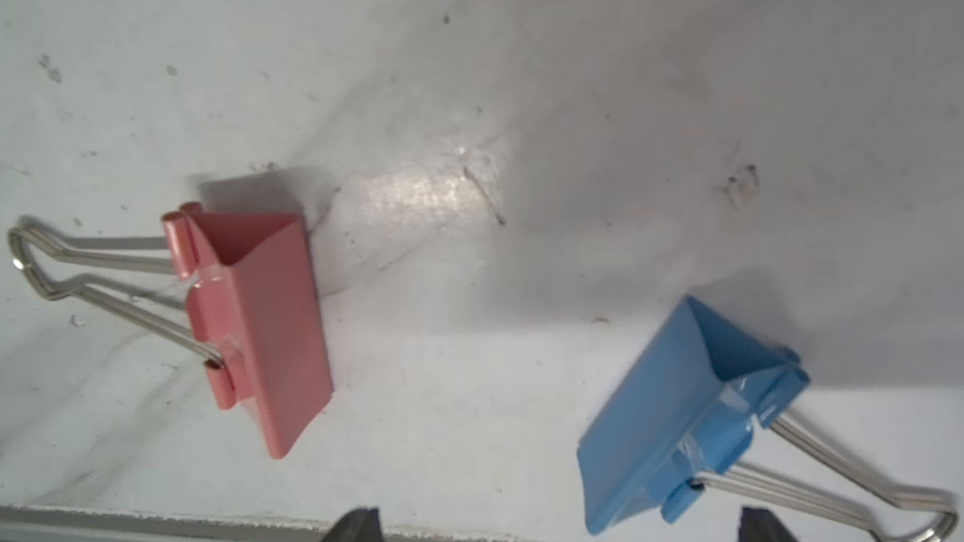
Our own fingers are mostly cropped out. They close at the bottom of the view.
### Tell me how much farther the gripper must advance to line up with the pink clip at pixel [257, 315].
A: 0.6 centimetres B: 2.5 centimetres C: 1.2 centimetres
B: 2.5 centimetres

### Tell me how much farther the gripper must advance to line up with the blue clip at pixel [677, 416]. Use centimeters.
1.3 centimetres

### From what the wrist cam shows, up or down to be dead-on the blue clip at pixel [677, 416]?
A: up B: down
A: up

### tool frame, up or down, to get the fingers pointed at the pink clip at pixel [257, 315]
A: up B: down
A: up

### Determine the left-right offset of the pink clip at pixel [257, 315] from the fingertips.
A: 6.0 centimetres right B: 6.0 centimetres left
B: 6.0 centimetres left

